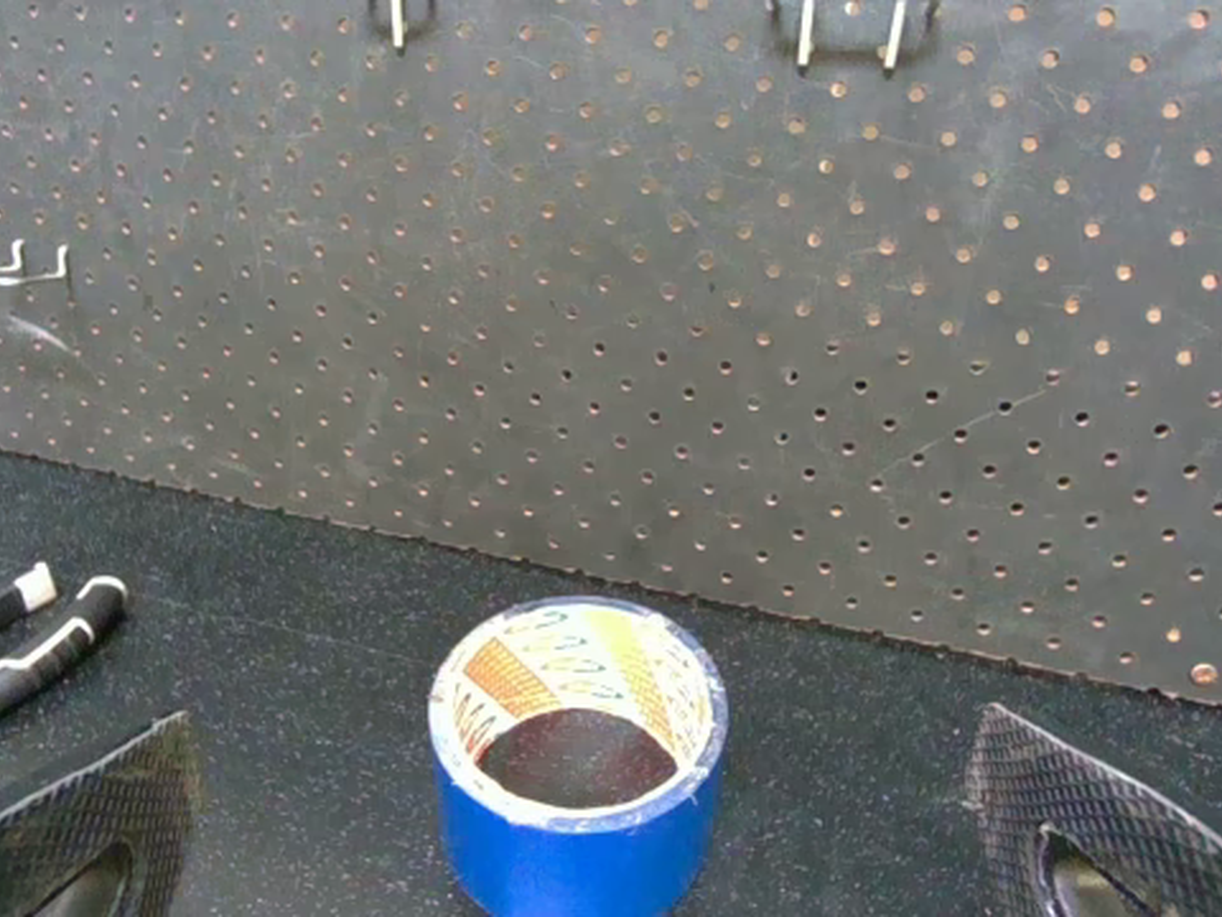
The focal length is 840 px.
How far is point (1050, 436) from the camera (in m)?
0.307
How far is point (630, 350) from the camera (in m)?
0.341
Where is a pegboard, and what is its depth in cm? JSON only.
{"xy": [899, 355], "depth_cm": 31.2}
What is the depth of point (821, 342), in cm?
31.9
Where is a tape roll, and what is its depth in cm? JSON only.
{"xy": [558, 658], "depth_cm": 27.4}
